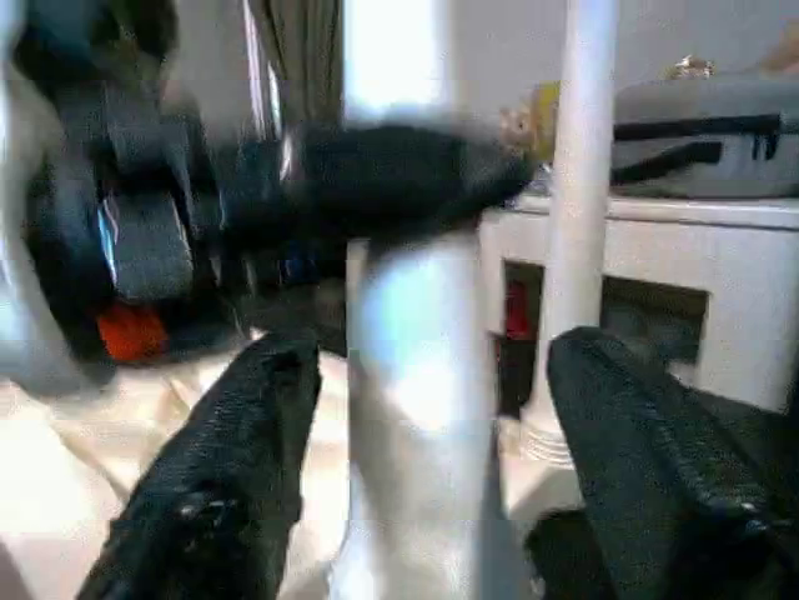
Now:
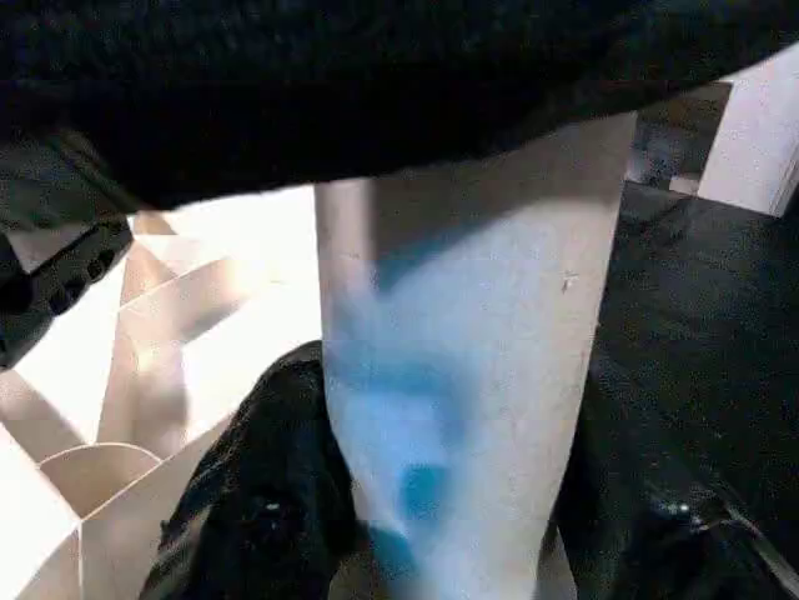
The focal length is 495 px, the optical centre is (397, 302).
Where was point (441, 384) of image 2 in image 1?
out of view
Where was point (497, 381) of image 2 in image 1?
out of view
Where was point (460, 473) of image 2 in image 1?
out of view
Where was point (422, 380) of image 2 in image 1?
out of view
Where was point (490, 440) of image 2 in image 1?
out of view
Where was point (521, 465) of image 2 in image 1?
out of view
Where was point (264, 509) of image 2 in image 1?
on the gripper
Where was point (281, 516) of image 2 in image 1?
on the gripper
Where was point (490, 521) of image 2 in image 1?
out of view
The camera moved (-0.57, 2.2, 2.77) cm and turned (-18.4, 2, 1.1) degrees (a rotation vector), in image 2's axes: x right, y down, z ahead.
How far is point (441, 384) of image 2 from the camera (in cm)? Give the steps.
Same point in image 1: out of view, so can't triangulate
Depth by eye ≈ 6.4 cm
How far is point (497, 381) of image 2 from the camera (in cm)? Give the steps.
Same point in image 1: out of view, so can't triangulate
Depth by eye ≈ 6.4 cm
